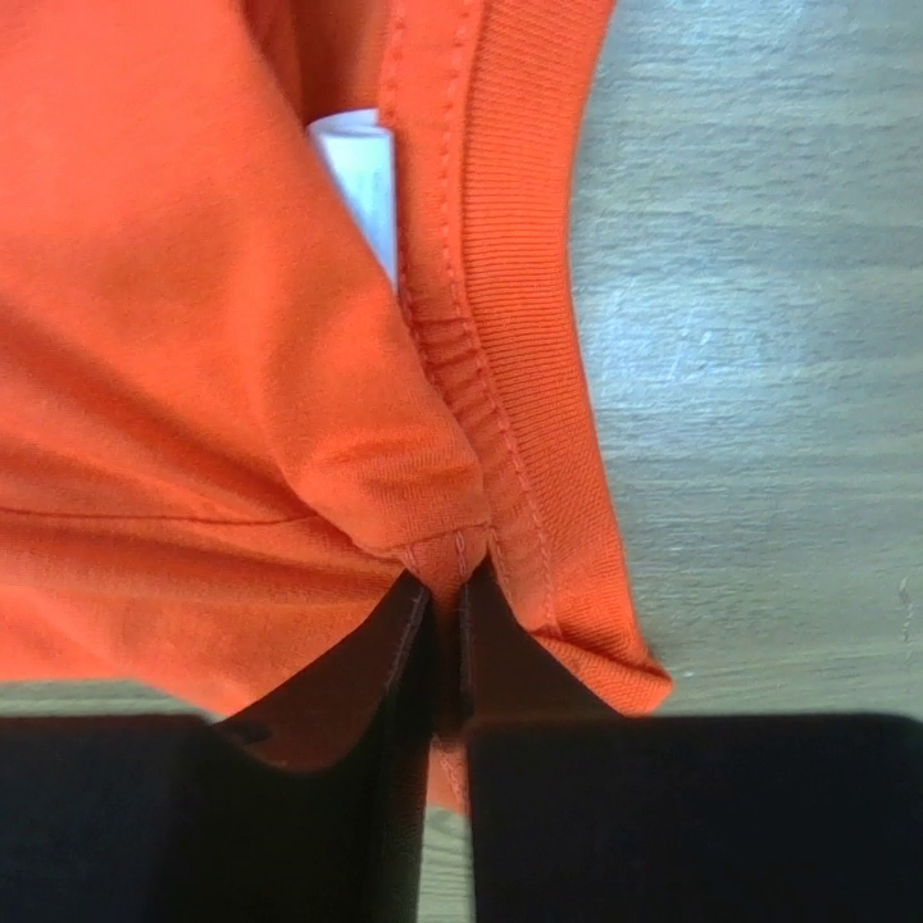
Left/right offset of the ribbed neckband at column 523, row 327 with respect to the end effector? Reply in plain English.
The left-right offset of the ribbed neckband at column 523, row 327 with respect to the end effector is 12 mm to the right.
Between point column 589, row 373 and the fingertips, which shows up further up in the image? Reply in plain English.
Point column 589, row 373 is further up in the image.
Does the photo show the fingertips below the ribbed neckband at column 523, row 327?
Yes.
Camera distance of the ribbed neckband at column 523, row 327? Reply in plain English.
In camera coordinates, the ribbed neckband at column 523, row 327 has a depth of 135 mm.
